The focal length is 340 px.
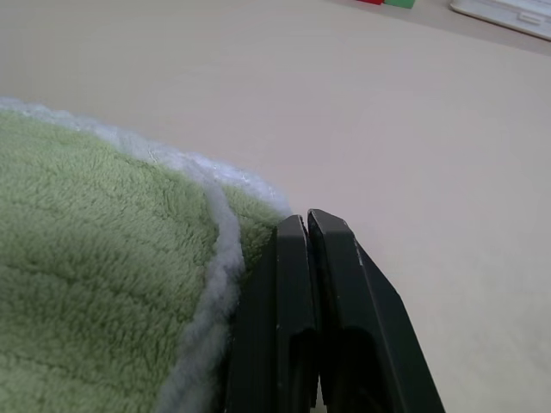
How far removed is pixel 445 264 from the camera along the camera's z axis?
112mm

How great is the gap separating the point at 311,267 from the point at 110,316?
0.04 meters

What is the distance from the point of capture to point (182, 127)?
0.430 feet

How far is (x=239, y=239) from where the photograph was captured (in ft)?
0.28

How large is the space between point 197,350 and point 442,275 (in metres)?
0.08

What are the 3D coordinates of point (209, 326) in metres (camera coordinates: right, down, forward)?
(-0.012, 0.024, 0.066)

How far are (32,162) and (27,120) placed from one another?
0.02 meters

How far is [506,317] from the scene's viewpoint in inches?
4.01

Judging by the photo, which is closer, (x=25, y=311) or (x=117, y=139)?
(x=25, y=311)

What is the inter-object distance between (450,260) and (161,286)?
94 mm

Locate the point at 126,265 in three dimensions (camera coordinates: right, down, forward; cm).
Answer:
(-3.1, 1.3, 7.3)

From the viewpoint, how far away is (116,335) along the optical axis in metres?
0.06

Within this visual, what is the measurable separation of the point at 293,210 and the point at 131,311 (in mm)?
50

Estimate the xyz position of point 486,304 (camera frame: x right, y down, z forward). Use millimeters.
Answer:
(67, 31, 104)

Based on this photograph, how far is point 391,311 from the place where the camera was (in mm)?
61

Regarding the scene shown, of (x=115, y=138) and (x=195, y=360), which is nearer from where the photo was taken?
(x=195, y=360)

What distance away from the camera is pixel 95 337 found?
0.209 ft

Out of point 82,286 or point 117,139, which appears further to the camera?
point 117,139

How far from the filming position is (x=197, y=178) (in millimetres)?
95

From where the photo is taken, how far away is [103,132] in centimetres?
10.3
